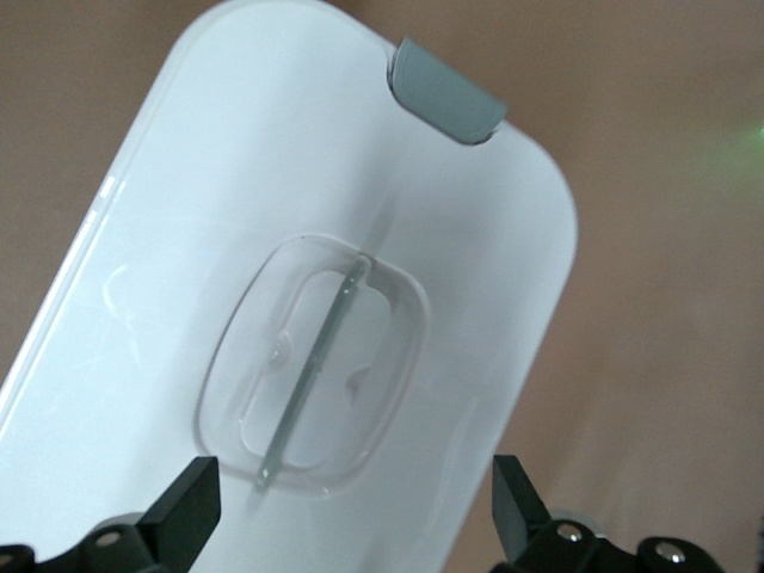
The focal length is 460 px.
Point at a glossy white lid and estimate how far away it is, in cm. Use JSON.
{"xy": [300, 215], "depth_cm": 23.4}
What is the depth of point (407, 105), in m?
0.241
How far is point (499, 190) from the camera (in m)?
0.264
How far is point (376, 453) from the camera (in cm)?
26.7
